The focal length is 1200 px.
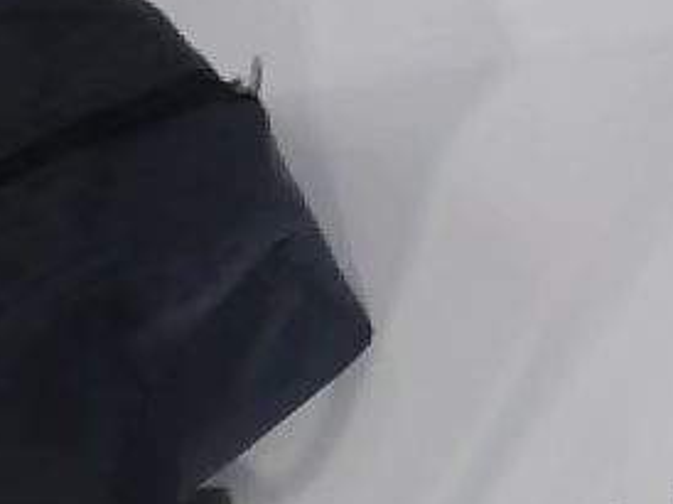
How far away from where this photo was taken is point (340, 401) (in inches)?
18.03

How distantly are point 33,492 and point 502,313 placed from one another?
0.656 feet

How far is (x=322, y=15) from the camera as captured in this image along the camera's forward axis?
0.50 metres

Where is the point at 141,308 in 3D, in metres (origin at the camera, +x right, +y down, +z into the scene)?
(-0.049, 0.014, 0.310)

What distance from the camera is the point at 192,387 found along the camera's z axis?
343 millimetres

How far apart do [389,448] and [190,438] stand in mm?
114

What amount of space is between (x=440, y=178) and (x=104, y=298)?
202 mm

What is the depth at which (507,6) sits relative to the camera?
48.9cm

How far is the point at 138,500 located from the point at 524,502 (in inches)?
5.93

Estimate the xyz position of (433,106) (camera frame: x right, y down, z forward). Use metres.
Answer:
(0.039, -0.058, 0.483)

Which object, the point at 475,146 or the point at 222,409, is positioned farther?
the point at 475,146

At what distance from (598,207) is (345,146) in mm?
103

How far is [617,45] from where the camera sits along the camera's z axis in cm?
47.8

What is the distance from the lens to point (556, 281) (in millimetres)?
456

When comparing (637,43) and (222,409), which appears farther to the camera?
(637,43)

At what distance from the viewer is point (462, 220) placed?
46.9 centimetres

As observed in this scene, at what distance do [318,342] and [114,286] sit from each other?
0.345 ft

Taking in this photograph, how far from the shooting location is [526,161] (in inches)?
18.54

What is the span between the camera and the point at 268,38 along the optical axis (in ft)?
1.65

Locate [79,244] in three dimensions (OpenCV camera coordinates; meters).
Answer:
(-0.061, -0.002, 0.297)

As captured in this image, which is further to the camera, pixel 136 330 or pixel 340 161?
pixel 340 161
